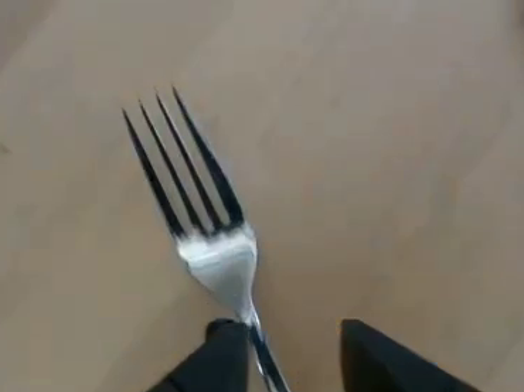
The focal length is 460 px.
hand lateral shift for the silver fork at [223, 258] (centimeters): left: 1.5
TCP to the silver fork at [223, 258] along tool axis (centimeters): 4.3
